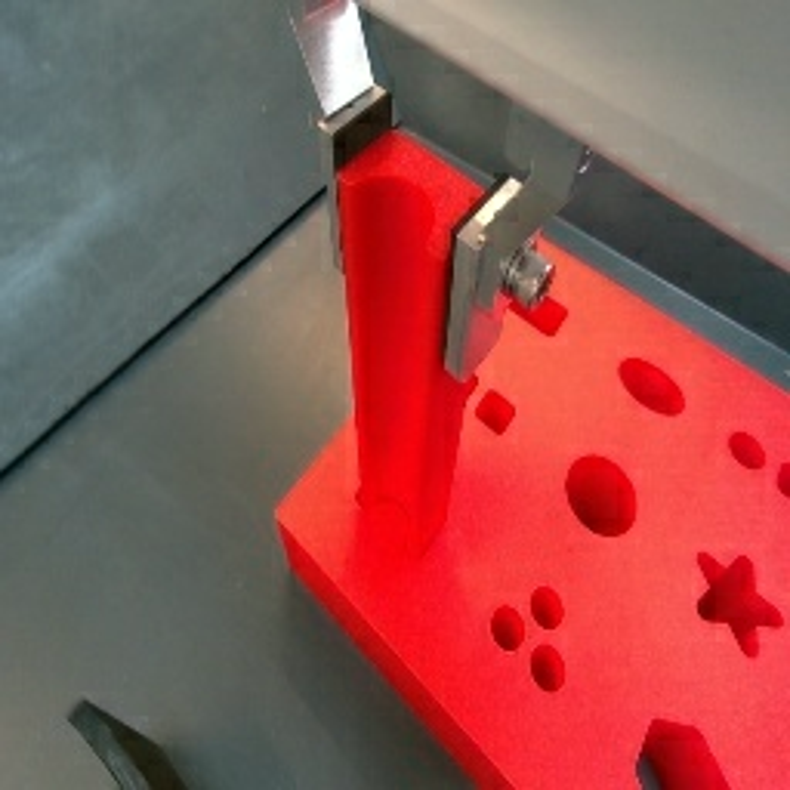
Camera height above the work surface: 10 inches.
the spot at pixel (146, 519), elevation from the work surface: 0 inches.
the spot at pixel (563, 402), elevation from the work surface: 2 inches.
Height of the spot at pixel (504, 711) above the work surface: 2 inches.
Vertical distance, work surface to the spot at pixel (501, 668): 2 inches.
